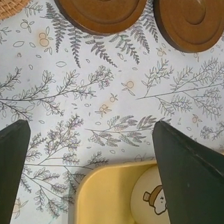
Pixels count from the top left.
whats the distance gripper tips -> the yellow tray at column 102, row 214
Close to 0.183 m.
